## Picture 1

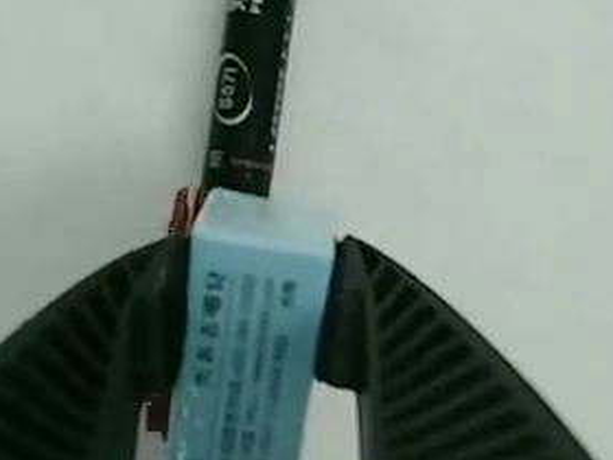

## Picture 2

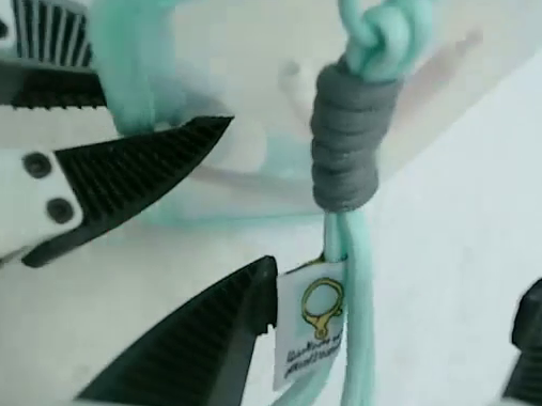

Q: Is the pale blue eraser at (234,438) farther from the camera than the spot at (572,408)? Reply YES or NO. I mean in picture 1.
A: NO.
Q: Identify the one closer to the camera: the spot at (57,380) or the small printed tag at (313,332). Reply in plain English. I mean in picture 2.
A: The closer one is the small printed tag at (313,332).
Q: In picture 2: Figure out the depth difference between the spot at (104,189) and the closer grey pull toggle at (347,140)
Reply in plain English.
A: Around 2.8 cm, I think.
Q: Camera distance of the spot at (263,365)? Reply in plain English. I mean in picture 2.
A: That's 26.9 cm.
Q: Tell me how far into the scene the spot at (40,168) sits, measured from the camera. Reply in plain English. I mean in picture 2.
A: Depth: 12.1 cm.
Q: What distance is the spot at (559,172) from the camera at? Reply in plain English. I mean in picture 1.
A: Looks like 16.7 cm.
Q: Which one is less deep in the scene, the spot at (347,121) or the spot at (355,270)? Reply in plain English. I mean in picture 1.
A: The spot at (355,270) is the nearer one.
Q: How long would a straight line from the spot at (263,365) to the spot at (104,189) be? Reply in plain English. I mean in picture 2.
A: roughly 17.1 cm
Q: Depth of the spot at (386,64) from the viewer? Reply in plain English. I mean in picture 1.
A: Its depth is about 16.8 cm.
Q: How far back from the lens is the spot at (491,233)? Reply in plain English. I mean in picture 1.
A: 16.7 cm, roughly.
